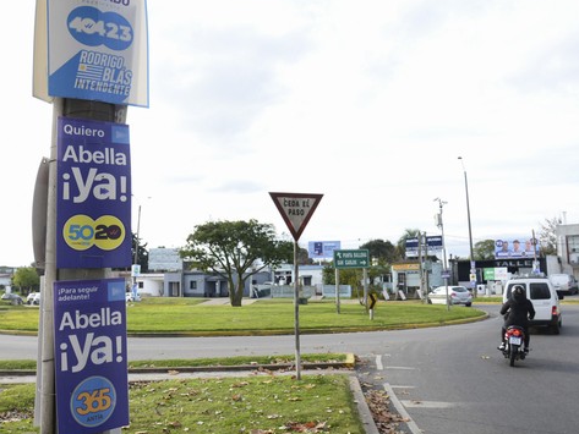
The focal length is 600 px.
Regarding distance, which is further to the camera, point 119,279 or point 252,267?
point 252,267

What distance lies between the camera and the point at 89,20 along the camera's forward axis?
12.1 feet

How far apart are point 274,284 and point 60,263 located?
75268mm

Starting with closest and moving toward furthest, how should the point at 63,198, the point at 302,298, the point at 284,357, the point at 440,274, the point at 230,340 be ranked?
the point at 63,198, the point at 284,357, the point at 230,340, the point at 302,298, the point at 440,274

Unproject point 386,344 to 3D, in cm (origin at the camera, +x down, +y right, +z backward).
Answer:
(358, 271, -1716)

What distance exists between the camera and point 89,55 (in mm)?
3639

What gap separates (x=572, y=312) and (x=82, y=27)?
30.9 metres

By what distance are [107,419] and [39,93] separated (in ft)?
6.54

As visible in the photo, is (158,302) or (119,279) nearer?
(119,279)

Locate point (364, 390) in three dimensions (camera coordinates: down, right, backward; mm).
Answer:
(2941, 1258, -10343)

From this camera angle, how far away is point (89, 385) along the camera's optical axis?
3.43 metres

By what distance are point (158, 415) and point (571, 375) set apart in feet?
25.9

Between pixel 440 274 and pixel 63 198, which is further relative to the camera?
pixel 440 274

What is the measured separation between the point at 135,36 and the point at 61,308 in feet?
5.93

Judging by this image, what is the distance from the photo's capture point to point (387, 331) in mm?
21361

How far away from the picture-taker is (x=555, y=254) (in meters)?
79.0

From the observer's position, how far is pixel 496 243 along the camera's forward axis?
77.7 m

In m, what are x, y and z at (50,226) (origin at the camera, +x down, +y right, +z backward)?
(0.06, -1.37, -3.42)

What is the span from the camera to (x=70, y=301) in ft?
11.0

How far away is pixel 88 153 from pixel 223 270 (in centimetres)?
4640

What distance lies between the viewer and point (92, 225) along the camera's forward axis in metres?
3.48

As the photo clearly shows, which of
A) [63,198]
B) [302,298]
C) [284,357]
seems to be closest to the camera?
[63,198]

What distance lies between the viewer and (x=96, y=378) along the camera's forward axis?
347cm
